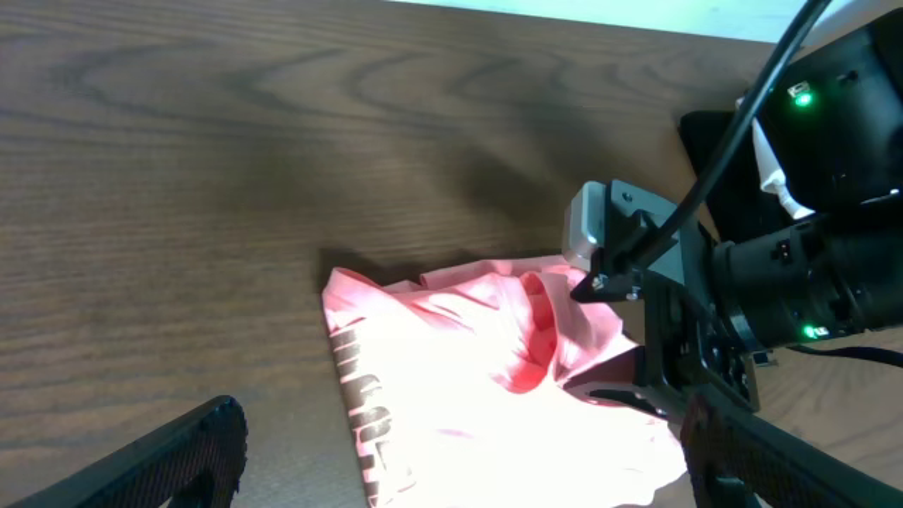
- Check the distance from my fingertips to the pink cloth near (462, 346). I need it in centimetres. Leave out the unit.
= 24
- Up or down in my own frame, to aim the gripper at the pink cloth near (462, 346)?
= down
